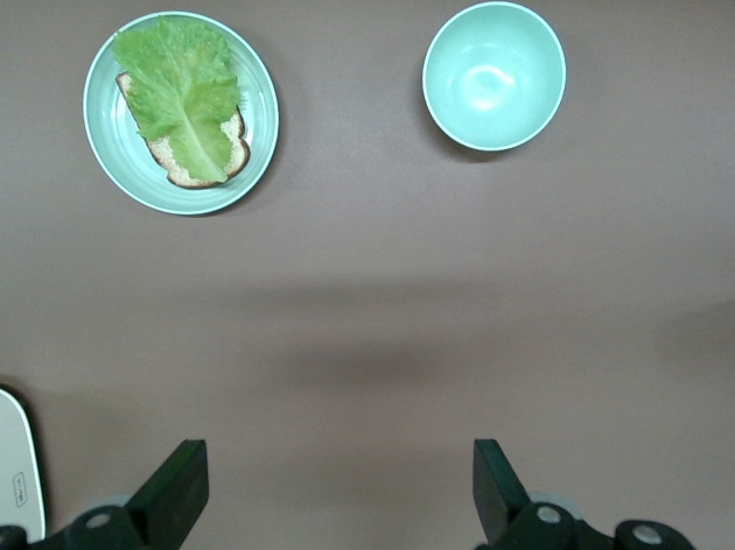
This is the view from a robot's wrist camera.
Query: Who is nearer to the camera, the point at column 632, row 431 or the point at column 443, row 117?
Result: the point at column 443, row 117
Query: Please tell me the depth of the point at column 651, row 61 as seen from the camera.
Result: approx. 0.470 m
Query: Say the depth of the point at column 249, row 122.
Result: approx. 0.481 m
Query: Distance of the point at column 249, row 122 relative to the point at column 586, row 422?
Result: approx. 0.519 m
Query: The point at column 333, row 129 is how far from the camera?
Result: approx. 0.486 m
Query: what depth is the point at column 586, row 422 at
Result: approx. 0.537 m
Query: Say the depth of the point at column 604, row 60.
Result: approx. 0.471 m
